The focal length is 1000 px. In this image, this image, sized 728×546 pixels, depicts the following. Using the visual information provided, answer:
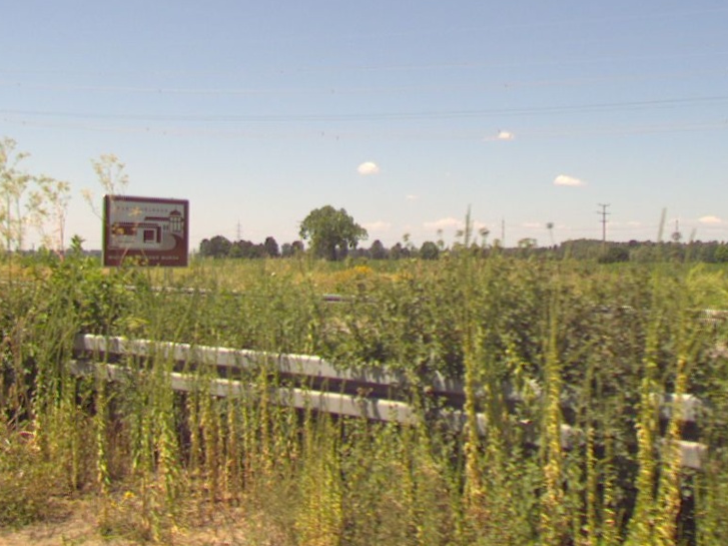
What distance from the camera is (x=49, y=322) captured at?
6.81 m

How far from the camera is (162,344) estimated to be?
24.4 ft

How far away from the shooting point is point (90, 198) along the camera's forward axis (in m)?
7.44

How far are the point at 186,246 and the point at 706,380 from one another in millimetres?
38473

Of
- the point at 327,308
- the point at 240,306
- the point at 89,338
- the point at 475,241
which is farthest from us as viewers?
the point at 89,338

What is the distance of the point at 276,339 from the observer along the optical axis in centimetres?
616

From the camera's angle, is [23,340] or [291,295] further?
[23,340]

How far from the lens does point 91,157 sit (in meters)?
7.48

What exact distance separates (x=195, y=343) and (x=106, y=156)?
165 cm

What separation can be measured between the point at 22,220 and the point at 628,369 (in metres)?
4.12

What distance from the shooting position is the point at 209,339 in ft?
21.2

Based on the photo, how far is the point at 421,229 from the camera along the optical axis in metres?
5.54

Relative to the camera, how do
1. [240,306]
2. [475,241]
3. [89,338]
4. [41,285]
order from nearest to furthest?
[475,241] < [240,306] < [89,338] < [41,285]

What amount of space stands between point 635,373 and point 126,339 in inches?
142

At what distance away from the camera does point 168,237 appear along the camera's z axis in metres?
41.4

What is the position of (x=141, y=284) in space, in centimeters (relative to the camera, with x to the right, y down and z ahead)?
(-151, 7, 673)

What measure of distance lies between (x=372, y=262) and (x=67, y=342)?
252 cm

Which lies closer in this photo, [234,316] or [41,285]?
[234,316]

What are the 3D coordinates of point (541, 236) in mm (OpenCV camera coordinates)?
(819, -167, 4645)

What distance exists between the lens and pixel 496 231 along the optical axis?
4877 millimetres

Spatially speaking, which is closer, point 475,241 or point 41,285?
point 475,241

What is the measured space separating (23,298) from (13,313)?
0.49 metres

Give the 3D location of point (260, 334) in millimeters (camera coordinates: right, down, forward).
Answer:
(-625, 357, 6050)
